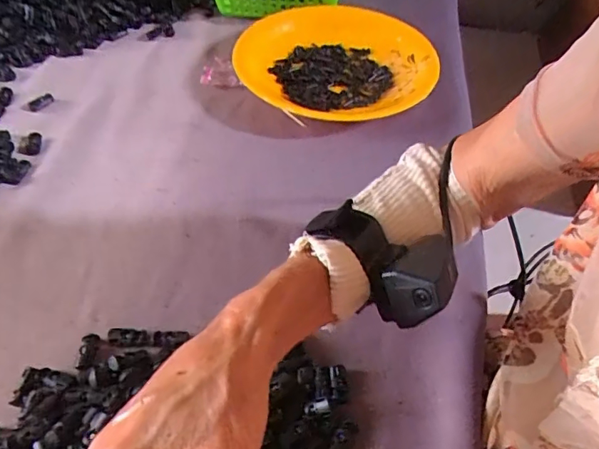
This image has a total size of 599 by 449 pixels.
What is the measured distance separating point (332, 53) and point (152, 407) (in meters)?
0.56

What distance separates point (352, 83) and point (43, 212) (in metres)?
0.38

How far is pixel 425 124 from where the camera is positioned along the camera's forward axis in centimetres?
60.1

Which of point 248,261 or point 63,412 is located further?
point 248,261

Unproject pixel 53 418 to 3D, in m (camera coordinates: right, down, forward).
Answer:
(-0.164, 0.131, 0.344)

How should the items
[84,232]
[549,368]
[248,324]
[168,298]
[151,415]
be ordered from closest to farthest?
[151,415] → [248,324] → [549,368] → [168,298] → [84,232]

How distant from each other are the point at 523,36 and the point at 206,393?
1.83 m

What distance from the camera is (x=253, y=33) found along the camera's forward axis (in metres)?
0.66

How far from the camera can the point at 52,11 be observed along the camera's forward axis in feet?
2.21

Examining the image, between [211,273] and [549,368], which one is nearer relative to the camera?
[549,368]

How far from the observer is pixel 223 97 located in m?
0.61

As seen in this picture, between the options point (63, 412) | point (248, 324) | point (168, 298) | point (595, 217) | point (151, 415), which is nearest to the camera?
point (151, 415)

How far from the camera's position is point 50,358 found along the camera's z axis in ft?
1.28

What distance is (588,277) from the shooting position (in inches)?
9.87

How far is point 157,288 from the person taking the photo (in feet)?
1.42

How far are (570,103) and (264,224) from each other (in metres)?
0.29

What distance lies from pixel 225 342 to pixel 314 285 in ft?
0.20

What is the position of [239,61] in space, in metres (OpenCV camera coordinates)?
(-0.072, -0.197, 0.605)

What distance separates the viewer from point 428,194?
0.33 meters

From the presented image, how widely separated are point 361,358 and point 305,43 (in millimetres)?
447

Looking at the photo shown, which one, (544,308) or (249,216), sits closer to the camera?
(544,308)

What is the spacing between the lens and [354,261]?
0.27 meters

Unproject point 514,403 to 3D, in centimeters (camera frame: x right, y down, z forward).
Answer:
(13.6, 11.3, 30.5)
